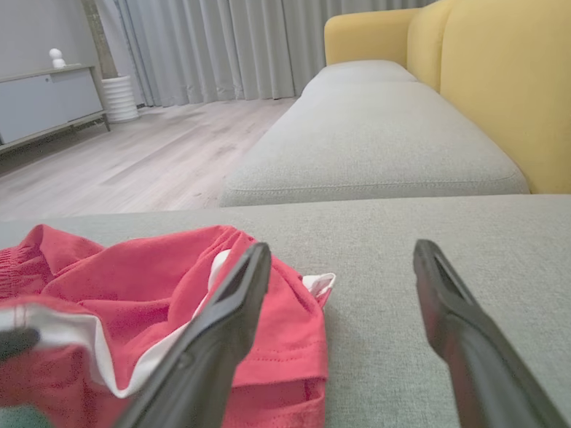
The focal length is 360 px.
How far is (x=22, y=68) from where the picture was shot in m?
2.711

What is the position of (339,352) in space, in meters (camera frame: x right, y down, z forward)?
(0.034, 0.088, 0.223)

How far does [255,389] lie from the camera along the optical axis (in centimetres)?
16.7

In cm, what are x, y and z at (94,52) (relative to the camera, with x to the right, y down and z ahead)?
(-164.3, -139.9, 336.0)

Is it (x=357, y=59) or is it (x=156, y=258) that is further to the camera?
(x=357, y=59)

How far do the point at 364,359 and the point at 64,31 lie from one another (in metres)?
3.684

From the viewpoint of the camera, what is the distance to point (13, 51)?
2.649 metres

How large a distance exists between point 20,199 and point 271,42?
2603 mm

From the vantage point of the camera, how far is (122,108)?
3284mm

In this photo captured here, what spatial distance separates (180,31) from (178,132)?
151.0 cm

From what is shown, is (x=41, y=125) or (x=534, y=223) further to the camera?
(x=41, y=125)

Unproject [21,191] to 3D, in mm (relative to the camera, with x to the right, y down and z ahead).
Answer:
(-1297, -112, 1940)

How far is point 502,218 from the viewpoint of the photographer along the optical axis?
0.346m

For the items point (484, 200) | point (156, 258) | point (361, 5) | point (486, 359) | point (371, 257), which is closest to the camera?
point (486, 359)

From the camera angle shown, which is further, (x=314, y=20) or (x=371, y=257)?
(x=314, y=20)

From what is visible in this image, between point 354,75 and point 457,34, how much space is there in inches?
25.81

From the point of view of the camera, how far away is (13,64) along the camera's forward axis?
2655 millimetres

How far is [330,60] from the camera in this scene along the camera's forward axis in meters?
2.749

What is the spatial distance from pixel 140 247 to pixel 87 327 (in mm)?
71

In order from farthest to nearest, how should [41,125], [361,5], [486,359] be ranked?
[361,5]
[41,125]
[486,359]

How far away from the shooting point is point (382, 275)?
28.4cm

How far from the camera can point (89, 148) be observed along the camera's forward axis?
261.4cm

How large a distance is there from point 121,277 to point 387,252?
0.208m
